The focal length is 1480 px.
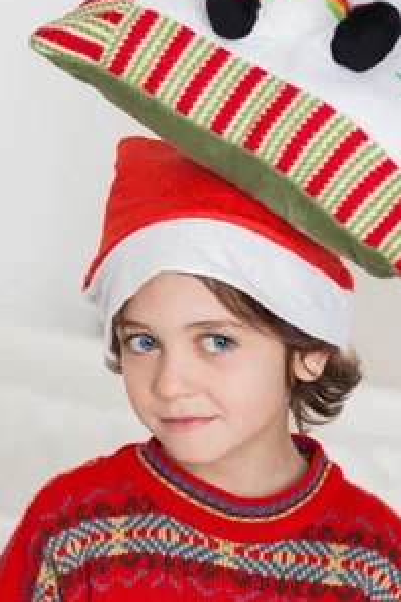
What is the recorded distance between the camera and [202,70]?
0.99m

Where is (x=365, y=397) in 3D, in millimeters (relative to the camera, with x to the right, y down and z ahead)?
(222, 130, 1983)

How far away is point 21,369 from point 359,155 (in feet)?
4.18

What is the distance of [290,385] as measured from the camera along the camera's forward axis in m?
1.17

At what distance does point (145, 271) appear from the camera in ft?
3.49

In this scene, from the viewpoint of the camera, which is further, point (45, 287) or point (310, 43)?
point (45, 287)

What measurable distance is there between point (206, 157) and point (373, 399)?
101cm

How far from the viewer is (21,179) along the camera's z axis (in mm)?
3020

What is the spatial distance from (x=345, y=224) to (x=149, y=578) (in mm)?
326

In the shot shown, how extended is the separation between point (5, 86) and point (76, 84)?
0.19 meters

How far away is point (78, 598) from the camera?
1116mm

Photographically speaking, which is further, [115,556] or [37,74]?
[37,74]

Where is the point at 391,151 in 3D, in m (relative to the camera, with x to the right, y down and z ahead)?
(0.13, -0.10, 0.97)

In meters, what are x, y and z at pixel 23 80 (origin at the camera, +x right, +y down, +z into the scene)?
(-0.36, -0.44, 2.98)

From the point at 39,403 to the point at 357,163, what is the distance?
108 centimetres

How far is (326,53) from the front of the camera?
1.01 m

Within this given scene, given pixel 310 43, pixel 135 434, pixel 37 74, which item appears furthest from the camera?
pixel 37 74

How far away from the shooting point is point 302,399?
1.25 m

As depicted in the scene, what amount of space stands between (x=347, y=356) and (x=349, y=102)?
1.11ft

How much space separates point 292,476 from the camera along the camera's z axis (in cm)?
119

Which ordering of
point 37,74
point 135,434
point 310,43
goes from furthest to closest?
point 37,74 > point 135,434 > point 310,43

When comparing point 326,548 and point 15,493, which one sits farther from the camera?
point 15,493

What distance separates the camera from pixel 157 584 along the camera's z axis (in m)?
1.11
